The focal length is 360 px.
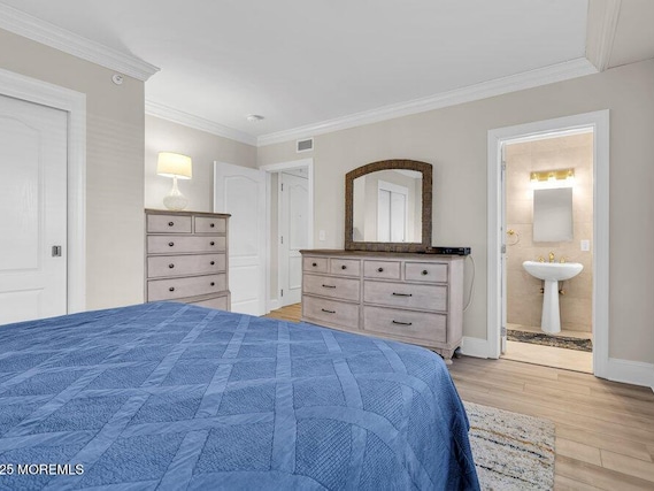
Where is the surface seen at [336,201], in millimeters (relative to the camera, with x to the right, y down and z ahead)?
(119, -553, 4584)

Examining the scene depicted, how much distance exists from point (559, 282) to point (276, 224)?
159 inches

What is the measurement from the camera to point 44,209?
275 centimetres

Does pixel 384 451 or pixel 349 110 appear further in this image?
pixel 349 110

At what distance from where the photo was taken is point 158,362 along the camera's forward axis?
108 cm

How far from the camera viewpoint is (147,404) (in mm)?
800

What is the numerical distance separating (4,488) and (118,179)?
303cm

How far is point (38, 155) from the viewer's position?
8.90 ft

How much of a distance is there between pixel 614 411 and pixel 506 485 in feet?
4.25

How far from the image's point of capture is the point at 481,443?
6.33 ft

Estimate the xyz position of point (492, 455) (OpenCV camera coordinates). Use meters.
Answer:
(0.84, 1.07, 1.82)

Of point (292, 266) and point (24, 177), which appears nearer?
point (24, 177)

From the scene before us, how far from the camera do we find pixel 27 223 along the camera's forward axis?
2683 mm

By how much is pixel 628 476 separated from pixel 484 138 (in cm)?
278

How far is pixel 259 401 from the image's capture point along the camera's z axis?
0.81m

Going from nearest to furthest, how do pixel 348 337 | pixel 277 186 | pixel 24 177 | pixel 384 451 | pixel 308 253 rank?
pixel 384 451 < pixel 348 337 < pixel 24 177 < pixel 308 253 < pixel 277 186

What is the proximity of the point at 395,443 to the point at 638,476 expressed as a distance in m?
1.71

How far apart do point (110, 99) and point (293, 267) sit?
12.5ft

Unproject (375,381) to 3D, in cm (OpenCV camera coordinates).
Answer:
(13, 36, 96)

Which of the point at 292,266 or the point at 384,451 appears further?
the point at 292,266

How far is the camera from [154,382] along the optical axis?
3.04 feet

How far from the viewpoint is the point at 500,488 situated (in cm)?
159

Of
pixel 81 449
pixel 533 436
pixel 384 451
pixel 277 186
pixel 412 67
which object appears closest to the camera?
pixel 81 449
